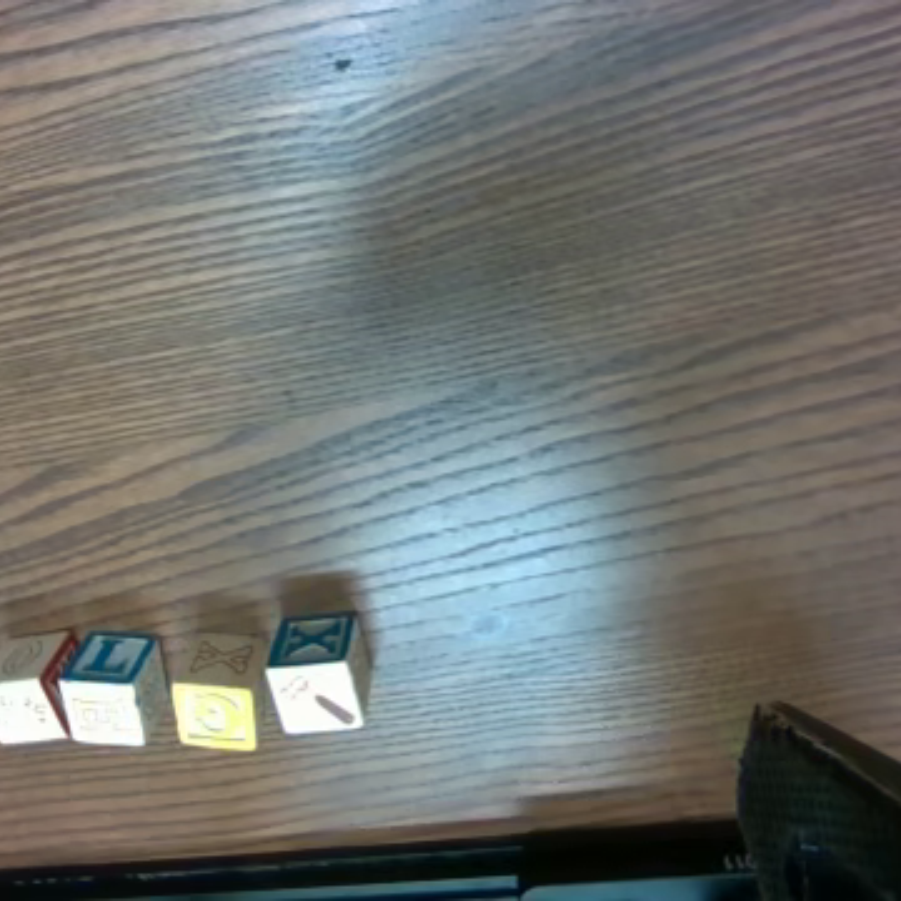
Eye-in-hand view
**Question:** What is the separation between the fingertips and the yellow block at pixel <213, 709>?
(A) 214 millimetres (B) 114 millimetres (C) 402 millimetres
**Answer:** A

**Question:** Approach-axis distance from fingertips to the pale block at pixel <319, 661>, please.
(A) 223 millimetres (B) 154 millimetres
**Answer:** B

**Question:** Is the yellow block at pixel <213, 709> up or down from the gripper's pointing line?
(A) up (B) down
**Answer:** B

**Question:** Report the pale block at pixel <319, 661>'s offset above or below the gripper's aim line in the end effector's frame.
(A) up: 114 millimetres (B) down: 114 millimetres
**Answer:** B

